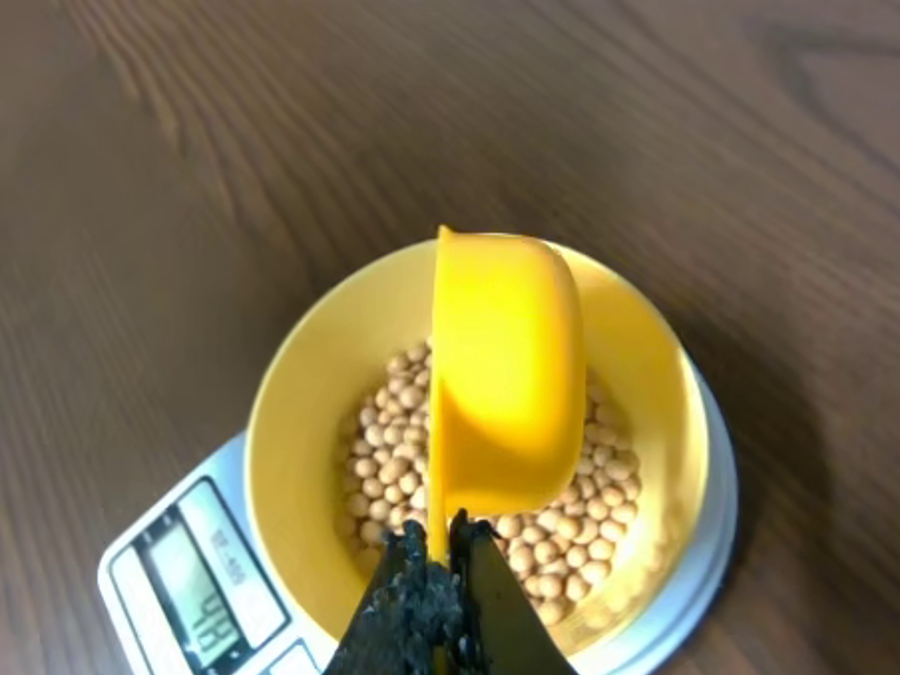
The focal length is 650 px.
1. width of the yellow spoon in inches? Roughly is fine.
around 1 inch
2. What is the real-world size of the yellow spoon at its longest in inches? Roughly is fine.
around 2 inches
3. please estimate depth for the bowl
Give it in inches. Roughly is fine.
around 8 inches
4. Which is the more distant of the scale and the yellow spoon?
the scale
